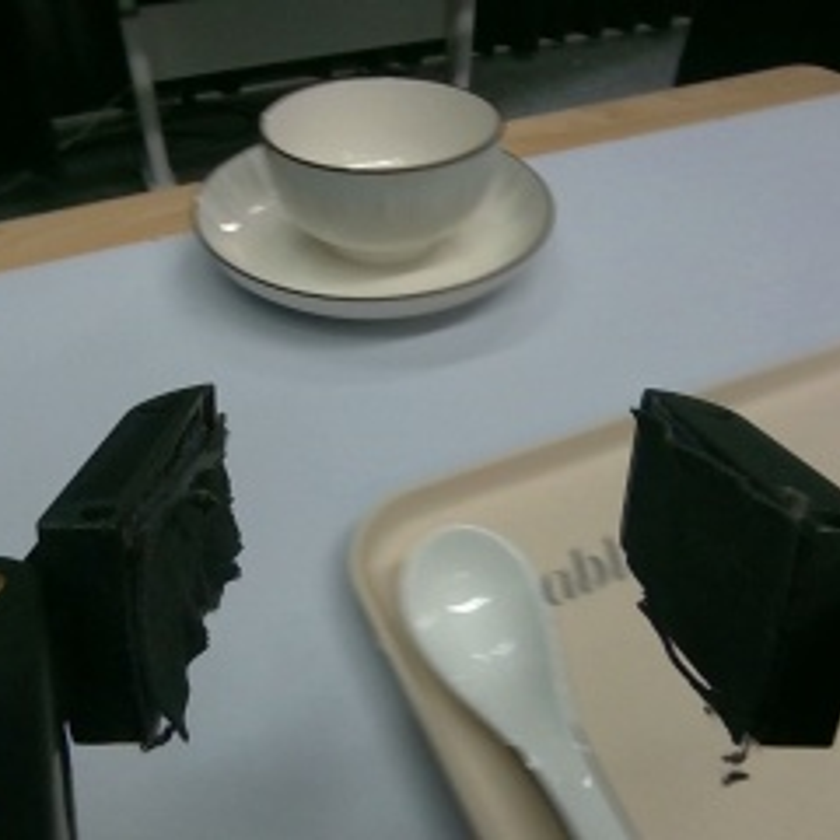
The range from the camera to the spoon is 0.252 m.
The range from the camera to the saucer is 0.386 m.
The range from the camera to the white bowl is 0.403 m.
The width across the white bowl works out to 0.101 m.
